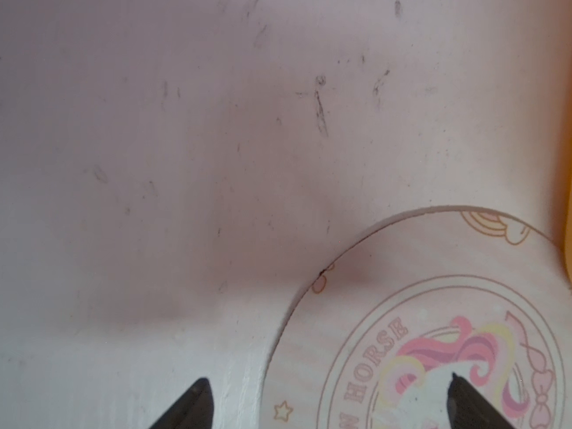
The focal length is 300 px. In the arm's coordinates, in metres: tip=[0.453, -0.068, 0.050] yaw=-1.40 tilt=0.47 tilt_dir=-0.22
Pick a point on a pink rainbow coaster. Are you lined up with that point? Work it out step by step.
Pink rainbow coaster: at (447, 295)
Where the gripper would land: (311, 353)
Offset right in the image ≈ 0.063 m
Offset up in the image ≈ 0.022 m
Image right, in the arm's axes = (cos(yaw), sin(yaw)) = (cos(-1.40), sin(-1.40)) = (0.170, -0.985)
Image up, in the arm's axes = (-sin(yaw), cos(yaw)) = (0.985, 0.170)
Move = offset right · image right + offset up · image up = 0.063 · (0.170, -0.985) + 0.022 · (0.985, 0.170) = (0.032, -0.058) m
New position = tip + move = (0.453, -0.068) + (0.032, -0.058) = (0.485, -0.126) m
Distance to move = √(0.032² + (-0.058)²) = 0.066 m
Lined up (within 0.02 m)? 0.066 ≥ 0.02, so no
